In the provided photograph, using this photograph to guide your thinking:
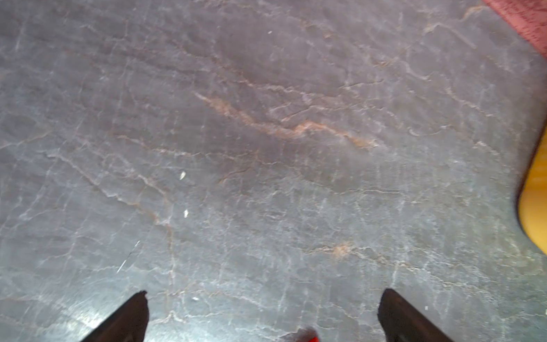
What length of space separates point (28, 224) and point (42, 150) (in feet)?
0.16

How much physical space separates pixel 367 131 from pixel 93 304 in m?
0.27

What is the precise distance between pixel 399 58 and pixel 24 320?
1.285 ft

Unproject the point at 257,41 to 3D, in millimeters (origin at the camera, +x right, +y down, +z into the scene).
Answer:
(-16, -115, 221)

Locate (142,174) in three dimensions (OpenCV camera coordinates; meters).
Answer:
(-0.105, 0.002, 0.184)

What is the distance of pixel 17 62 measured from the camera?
0.17m

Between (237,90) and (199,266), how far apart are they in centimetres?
14.5

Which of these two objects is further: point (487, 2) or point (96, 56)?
point (487, 2)

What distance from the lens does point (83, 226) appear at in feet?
0.56

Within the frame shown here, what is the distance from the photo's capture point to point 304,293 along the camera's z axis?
0.687 feet

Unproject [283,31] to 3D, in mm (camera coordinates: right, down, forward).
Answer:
(9, -128, 230)

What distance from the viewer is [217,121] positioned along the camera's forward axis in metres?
0.20

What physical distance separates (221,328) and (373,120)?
0.23 meters

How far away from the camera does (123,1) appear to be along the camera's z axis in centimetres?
19.2

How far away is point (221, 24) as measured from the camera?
213mm

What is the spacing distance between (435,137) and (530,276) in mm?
190

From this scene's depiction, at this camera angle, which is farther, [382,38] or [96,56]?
[382,38]

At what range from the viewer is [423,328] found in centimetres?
7.4

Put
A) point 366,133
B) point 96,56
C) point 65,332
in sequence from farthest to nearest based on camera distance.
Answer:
point 366,133
point 96,56
point 65,332

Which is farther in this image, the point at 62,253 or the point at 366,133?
the point at 366,133

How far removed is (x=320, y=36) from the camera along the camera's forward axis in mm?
240

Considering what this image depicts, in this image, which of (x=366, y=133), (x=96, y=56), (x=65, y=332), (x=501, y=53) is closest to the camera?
(x=65, y=332)

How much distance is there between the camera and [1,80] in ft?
0.54
